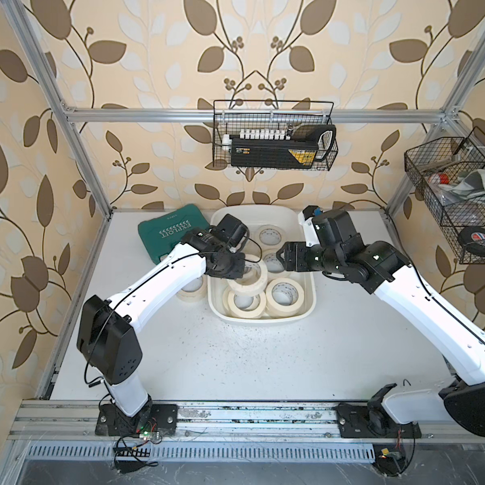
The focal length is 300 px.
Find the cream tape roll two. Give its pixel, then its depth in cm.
(284, 311), 88.0 cm
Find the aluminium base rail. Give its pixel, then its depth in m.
(207, 430), 0.743 m
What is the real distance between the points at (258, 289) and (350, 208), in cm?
69.9
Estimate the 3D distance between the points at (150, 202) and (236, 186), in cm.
37.2
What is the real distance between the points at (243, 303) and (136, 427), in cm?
44.2
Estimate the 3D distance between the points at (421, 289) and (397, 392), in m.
0.298
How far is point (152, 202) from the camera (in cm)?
124.6
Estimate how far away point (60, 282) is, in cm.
96.1
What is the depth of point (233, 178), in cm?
114.3
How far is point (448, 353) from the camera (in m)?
0.441
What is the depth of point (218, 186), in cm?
117.9
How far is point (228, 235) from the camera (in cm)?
63.1
